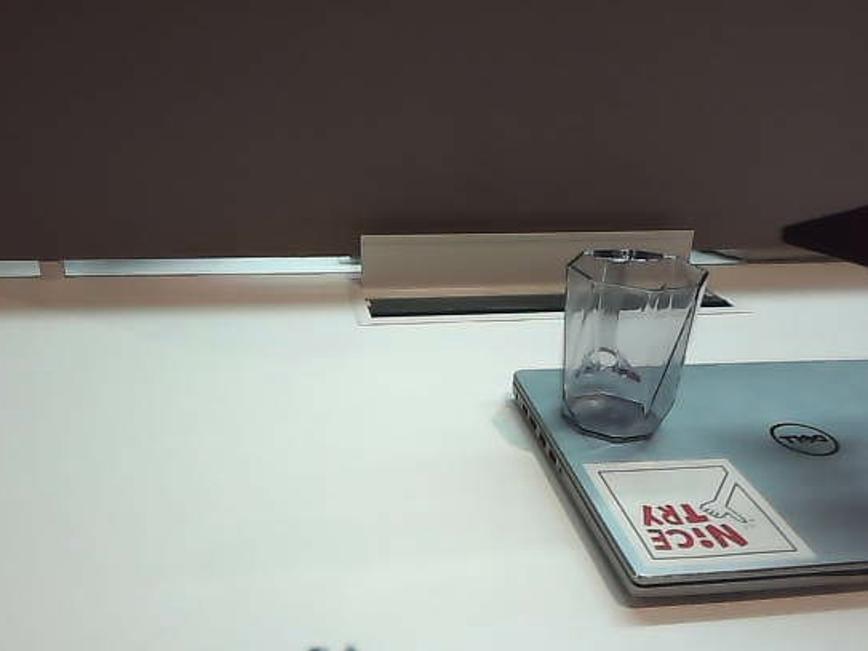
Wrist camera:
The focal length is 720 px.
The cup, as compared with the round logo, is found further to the left in the image.
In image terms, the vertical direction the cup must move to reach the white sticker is down.
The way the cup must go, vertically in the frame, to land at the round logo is down.
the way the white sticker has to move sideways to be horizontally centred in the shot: left.
